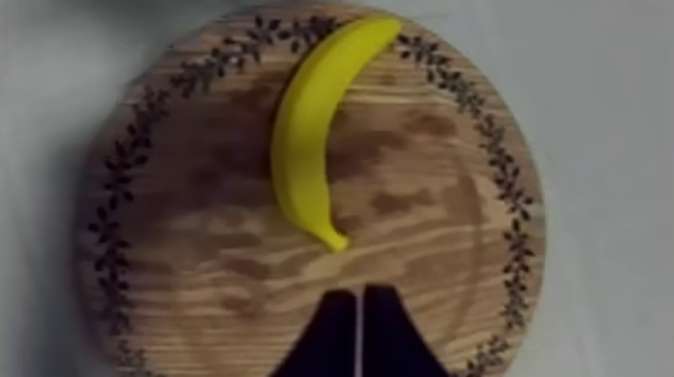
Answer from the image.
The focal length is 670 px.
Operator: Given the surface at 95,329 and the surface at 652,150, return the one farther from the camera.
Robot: the surface at 652,150
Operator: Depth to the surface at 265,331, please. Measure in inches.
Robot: approximately 16 inches
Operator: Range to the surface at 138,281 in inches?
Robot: approximately 15 inches
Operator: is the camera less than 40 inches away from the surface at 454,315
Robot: yes
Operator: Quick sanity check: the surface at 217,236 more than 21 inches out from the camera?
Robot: no
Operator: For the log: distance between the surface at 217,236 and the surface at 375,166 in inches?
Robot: approximately 4 inches
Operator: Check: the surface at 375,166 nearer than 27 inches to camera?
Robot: yes
